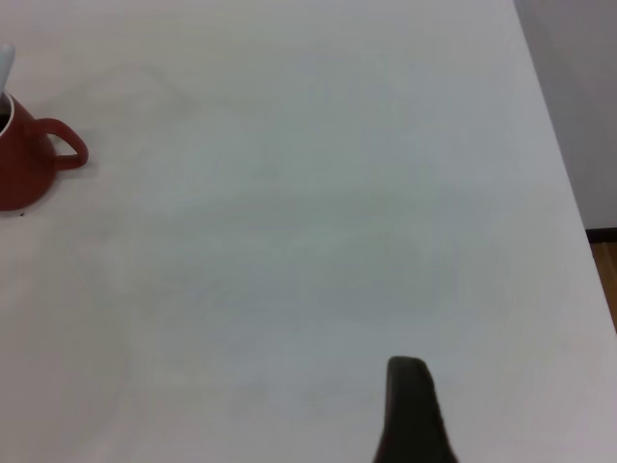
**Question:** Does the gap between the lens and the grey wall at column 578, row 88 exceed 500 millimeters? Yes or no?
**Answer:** Yes

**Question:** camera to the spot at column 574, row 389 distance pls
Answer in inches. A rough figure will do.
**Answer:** 16 inches

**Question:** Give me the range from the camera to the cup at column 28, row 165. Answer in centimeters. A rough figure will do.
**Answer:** 45 centimeters

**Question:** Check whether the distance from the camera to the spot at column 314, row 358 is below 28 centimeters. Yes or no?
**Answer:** No

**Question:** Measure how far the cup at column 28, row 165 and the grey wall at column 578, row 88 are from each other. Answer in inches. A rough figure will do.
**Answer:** 25 inches

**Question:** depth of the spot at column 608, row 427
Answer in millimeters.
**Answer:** 386 millimeters

